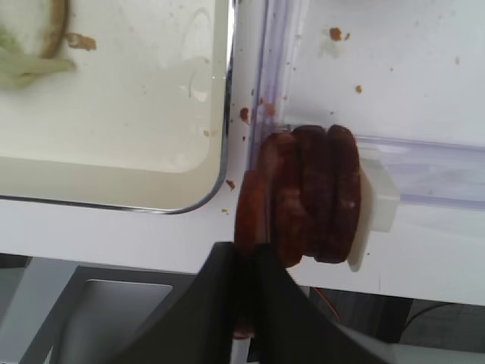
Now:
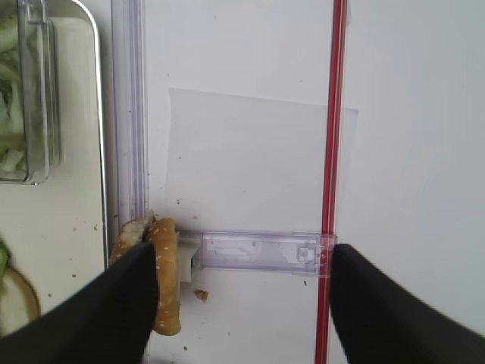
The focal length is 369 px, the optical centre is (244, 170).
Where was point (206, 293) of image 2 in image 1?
out of view
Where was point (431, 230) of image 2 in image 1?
out of view
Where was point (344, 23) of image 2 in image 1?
out of view
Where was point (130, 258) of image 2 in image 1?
on the gripper
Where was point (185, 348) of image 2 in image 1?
[358, 88]
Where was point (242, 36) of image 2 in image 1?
out of view
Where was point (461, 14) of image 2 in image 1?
out of view
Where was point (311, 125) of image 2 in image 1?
out of view
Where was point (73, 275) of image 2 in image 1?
out of view
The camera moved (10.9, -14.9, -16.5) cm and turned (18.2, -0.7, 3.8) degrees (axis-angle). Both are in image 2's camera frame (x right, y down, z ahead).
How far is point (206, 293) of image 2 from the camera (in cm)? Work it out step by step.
In image 1: out of view, so can't triangulate
Estimated depth ≈ 33.4 cm
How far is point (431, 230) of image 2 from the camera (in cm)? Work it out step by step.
In image 1: out of view, so can't triangulate
Estimated depth ≈ 31.6 cm
